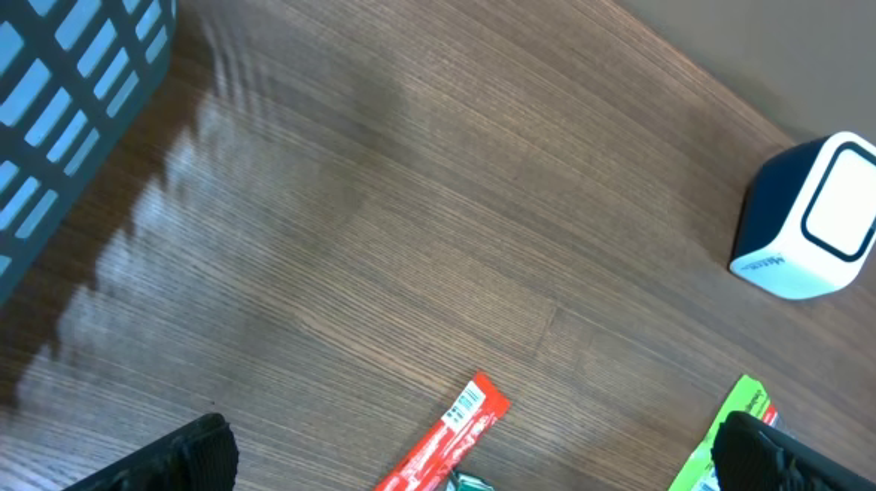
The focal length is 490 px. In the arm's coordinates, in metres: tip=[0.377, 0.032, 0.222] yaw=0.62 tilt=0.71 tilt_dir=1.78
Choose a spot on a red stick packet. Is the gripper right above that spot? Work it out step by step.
Red stick packet: at (481, 403)
Where the gripper would land: (357, 383)
Gap right in the picture ≈ 0.083 m
Gap up in the picture ≈ -0.014 m
Picture right, in the arm's axes = (cos(yaw), sin(yaw)) = (cos(0.62), sin(0.62)) = (0.814, 0.581)
Picture up, in the arm's axes = (-sin(yaw), cos(yaw)) = (-0.581, 0.814)
Move = gap right * picture right + gap up * picture up = 0.083 * (0.814, 0.581) + (-0.014) * (-0.581, 0.814) = (0.076, 0.037) m
New position = tip + move = (0.377, 0.032) + (0.076, 0.037) = (0.453, 0.069) m
Distance to move = sqrt(0.076^2 + 0.037^2) = 0.085 m
Lined up (within 0.02 m)? 0.085 >= 0.02, so no
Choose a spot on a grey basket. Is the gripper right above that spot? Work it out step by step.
Grey basket: at (84, 46)
Where the gripper would land: (357, 383)
Gap right in the picture ≈ -0.130 m
Gap up in the picture ≈ 0.142 m
Picture right, in the arm's axes = (cos(yaw), sin(yaw)) = (cos(0.62), sin(0.62)) = (0.814, 0.581)
Picture up, in the arm's axes = (-sin(yaw), cos(yaw)) = (-0.581, 0.814)
Move = gap right * picture right + gap up * picture up = -0.130 * (0.814, 0.581) + 0.142 * (-0.581, 0.814) = (-0.188, 0.040) m
New position = tip + move = (0.377, 0.032) + (-0.188, 0.040) = (0.189, 0.072) m
Distance to move = sqrt((-0.188)^2 + 0.040^2) = 0.192 m
Lined up (within 0.02 m)? 0.192 >= 0.02, so no
